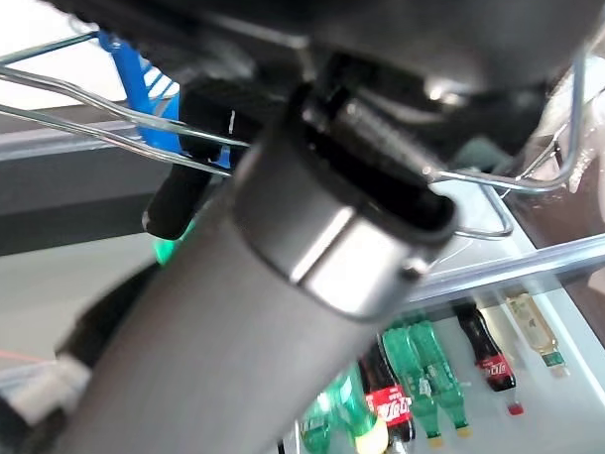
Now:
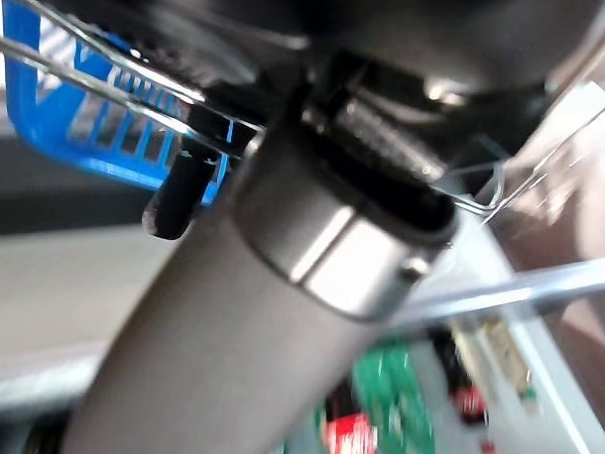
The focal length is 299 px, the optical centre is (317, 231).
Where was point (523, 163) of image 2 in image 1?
[542, 131]
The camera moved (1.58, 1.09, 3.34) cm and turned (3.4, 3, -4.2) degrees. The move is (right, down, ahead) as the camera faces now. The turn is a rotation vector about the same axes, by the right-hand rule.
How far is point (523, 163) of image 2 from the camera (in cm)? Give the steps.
Same point in image 1: (542, 131)
Lens distortion: small
Without the rotation = (542, 131) rotated by (-3.4, -3, 4.2) degrees = (521, 169)
Disparity in y = 169 - 163 = 6 px, too small to triangulate
Depth ~ 95.2 cm
